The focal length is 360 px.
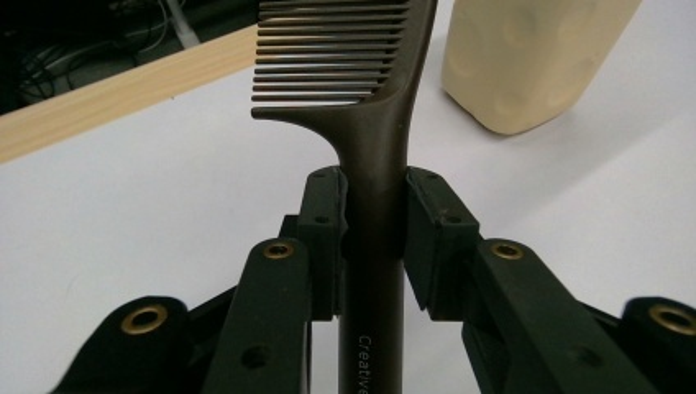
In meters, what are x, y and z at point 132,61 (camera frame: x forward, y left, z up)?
(1.436, 0.878, 0.551)

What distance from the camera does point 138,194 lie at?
240 mm

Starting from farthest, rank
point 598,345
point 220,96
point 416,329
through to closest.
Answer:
point 220,96 → point 416,329 → point 598,345

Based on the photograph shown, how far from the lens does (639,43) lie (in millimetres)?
310

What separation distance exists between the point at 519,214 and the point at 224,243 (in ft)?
0.595

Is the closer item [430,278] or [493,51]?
[430,278]

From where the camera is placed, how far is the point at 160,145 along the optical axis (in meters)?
0.265

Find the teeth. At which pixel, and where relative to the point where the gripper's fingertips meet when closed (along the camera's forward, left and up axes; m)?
(329, 54), offset (-0.013, 0.015, 0.041)

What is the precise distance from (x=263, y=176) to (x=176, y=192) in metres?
0.059

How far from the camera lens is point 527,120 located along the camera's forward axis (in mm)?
238

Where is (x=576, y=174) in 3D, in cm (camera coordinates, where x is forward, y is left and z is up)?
(23.4, -15.1, 1.5)

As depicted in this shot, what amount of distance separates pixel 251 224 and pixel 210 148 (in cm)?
7.6

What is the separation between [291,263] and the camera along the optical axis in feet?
0.225

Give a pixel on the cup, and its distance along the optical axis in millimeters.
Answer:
[532,56], 197 millimeters

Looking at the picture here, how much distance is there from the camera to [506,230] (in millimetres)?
212

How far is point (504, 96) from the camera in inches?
8.83

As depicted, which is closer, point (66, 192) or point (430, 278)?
point (430, 278)

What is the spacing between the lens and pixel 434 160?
244 mm

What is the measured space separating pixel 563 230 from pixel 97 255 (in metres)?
0.281
